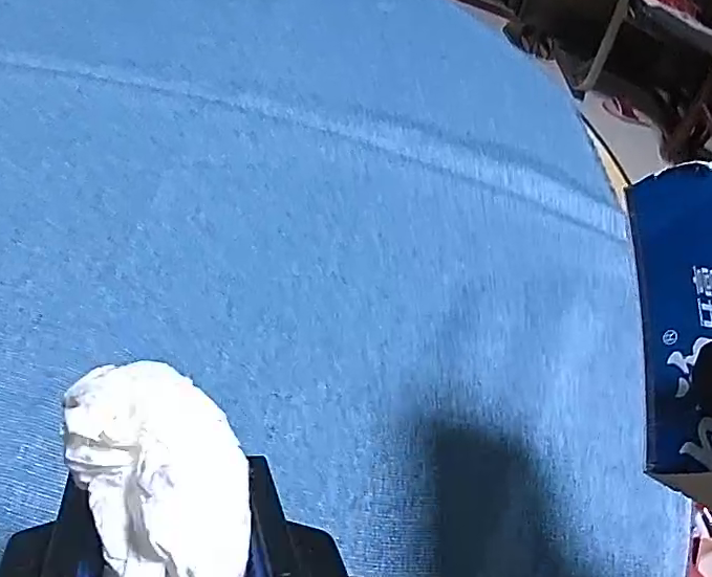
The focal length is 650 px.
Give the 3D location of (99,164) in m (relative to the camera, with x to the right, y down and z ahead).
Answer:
(-0.121, -0.061, 0.289)

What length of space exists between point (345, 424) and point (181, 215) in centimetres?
12.1

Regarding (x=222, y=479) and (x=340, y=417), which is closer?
(x=222, y=479)

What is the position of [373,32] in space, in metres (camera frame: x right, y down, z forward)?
(0.023, -0.201, 0.487)

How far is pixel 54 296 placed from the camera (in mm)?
229

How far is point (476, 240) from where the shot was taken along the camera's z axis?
0.336m

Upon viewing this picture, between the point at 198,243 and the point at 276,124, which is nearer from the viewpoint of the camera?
the point at 198,243

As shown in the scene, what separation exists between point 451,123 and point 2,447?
0.336 metres

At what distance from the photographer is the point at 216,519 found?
0.088 m

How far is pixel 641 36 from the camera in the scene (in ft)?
8.210

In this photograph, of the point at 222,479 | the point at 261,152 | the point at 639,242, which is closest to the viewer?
the point at 222,479

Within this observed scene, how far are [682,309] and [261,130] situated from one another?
0.807 feet

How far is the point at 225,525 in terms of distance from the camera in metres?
0.088

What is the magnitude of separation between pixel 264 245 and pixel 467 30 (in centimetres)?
38.2

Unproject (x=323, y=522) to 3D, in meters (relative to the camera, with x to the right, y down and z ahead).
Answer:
(-0.008, 0.077, 0.205)

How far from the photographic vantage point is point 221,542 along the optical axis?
8.6cm

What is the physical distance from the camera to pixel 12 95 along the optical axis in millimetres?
309

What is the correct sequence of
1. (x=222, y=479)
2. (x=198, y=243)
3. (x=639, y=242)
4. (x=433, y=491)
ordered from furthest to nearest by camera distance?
(x=198, y=243) > (x=433, y=491) > (x=639, y=242) > (x=222, y=479)

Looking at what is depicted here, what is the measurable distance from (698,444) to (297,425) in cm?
13.8

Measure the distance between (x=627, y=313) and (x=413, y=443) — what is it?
6.78 inches

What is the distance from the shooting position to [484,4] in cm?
258.2

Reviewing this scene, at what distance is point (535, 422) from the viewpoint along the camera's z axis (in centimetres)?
26.5

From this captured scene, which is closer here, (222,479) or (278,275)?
(222,479)
